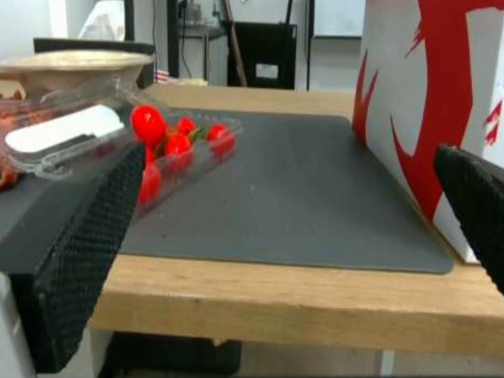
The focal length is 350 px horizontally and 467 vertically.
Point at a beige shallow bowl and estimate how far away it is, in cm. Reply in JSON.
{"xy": [53, 70], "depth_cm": 46.5}
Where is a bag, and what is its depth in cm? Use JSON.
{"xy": [483, 50], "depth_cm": 22.6}
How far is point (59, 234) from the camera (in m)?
0.08
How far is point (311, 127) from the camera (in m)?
0.55
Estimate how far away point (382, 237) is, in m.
0.27
